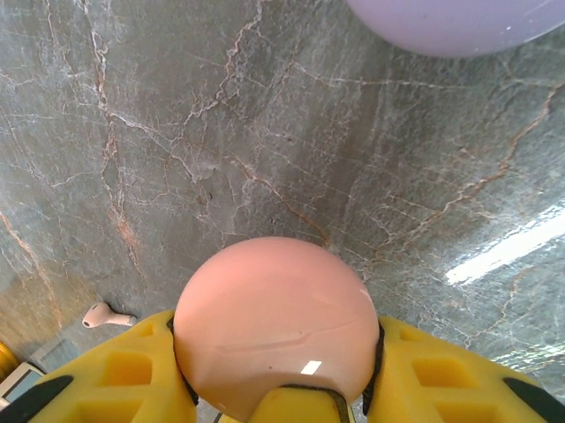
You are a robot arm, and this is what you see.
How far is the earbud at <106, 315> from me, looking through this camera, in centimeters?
21.2 cm
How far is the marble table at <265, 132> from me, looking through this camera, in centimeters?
10.2 cm
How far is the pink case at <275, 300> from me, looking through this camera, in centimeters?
7.1 cm
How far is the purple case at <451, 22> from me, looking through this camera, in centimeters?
5.4 cm
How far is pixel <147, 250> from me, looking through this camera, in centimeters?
16.4 cm
